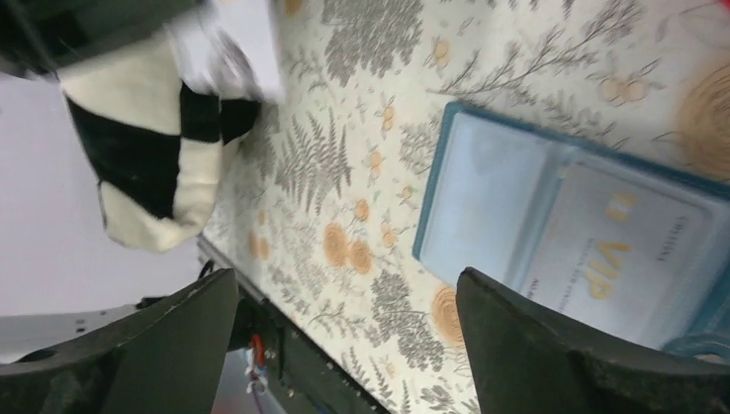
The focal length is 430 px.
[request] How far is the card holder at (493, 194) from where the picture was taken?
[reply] It's about 22.3 centimetres away.
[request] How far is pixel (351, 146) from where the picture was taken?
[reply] It's about 35.0 centimetres away.
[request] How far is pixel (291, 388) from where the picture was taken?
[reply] It's about 49.0 centimetres away.
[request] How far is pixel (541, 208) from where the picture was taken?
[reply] It's about 20.2 centimetres away.
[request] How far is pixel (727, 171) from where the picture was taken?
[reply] It's about 15.6 centimetres away.
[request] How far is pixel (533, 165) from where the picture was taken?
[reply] It's about 20.4 centimetres away.
